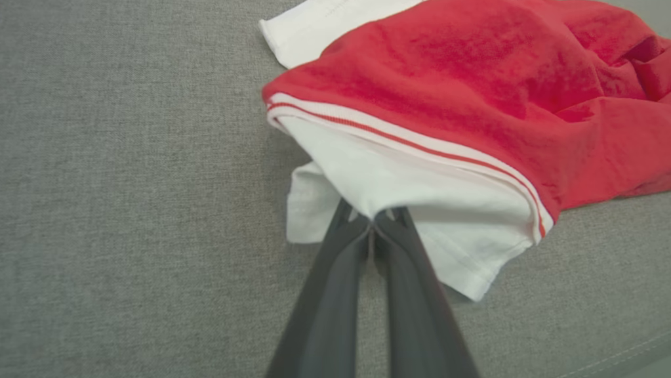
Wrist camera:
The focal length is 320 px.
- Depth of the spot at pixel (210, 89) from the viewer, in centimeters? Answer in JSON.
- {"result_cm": 17.7}
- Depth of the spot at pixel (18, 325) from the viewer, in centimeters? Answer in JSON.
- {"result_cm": 13.2}
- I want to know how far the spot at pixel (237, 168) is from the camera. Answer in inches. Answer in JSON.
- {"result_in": 6.5}
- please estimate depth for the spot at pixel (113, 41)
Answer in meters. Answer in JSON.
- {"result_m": 0.178}
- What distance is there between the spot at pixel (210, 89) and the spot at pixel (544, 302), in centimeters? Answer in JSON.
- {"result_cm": 22.6}
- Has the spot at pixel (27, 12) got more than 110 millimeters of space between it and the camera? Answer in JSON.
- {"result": true}
